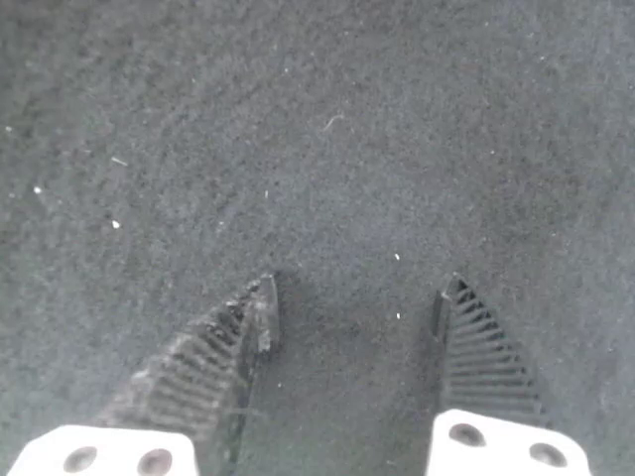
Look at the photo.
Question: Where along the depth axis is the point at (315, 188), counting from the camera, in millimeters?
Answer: The range from the camera to the point at (315, 188) is 124 millimeters.

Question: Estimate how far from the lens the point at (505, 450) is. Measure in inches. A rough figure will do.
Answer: The depth of the point at (505, 450) is 3 inches.

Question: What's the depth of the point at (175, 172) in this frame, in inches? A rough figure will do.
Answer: The camera sees the point at (175, 172) at a depth of 5 inches.

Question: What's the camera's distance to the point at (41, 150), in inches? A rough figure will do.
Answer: The point at (41, 150) appears at a camera distance of 4 inches.

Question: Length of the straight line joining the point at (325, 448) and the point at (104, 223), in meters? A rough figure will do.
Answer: The 3D distance between the point at (325, 448) and the point at (104, 223) comes to 0.09 meters.

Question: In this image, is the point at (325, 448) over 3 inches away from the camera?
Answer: yes

